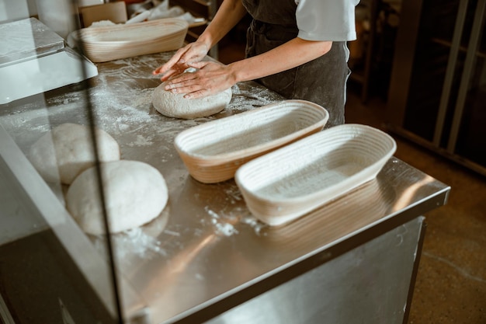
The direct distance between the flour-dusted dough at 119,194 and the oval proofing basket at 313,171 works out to 0.4 metres.
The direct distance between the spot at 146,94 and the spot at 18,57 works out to 0.4 metres.
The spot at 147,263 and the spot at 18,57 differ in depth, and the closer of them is the spot at 147,263.
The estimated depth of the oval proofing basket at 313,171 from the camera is 1.7 metres.
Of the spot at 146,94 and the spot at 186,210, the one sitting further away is the spot at 146,94.
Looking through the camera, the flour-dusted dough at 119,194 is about 1.5 metres away.
